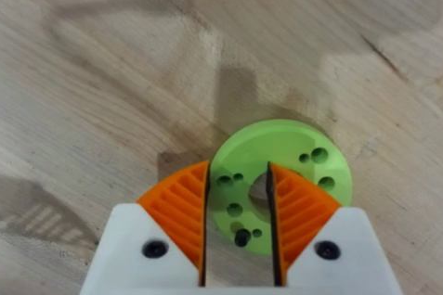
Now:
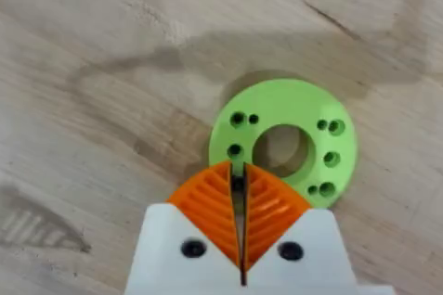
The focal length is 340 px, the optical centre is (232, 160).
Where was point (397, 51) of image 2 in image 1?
[442, 99]
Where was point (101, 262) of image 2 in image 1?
hidden
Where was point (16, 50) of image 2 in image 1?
[50, 39]
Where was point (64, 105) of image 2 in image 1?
[95, 103]
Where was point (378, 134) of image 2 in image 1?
[403, 175]
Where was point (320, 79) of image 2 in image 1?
[360, 115]
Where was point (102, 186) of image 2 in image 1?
[124, 187]
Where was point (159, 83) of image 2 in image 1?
[197, 96]
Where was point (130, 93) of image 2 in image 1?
[166, 101]
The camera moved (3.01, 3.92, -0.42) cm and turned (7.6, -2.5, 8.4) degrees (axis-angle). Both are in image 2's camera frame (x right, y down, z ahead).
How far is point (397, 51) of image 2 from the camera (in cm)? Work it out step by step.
Same point in image 1: (442, 99)
Lens distortion: small
With the camera's turn undone = (442, 99) rotated by (-7.6, 2.5, -8.4) degrees = (450, 112)
Shift in y = 112 − 51 = 61 px
Pixels from centre = 112 − 160 = -48 px
Depth = (focal length × move down − pixels from centre × move ahead) ÷ shift = (340 × 3.92 − (-48) × (-0.42)) ÷ 61 = (1332.8 − 20.16) ÷ 61 = 1312.64 ÷ 61 = 21.5 cm
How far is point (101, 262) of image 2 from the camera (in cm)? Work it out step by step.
Same point in image 1: hidden, so can't triangulate
Depth by eye ≈ 23.8 cm
